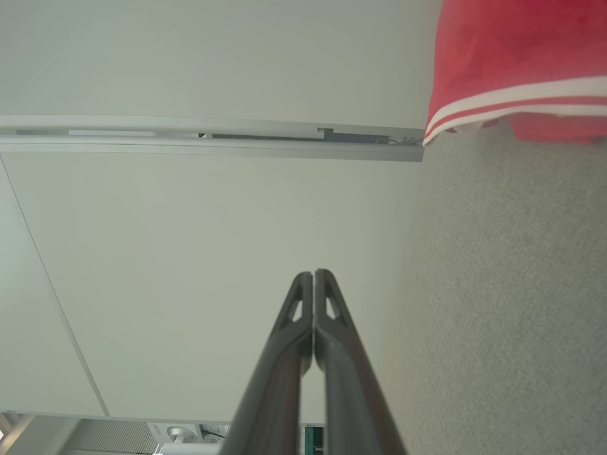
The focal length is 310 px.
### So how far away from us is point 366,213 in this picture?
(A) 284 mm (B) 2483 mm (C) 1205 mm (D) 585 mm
D

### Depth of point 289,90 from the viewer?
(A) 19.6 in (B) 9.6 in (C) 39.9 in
A

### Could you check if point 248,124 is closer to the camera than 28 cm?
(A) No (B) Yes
A

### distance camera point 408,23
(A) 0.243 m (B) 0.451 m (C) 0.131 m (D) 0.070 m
B

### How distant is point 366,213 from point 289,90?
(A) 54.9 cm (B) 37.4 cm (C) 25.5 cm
C

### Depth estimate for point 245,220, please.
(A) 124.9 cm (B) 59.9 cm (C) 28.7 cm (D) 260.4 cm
B

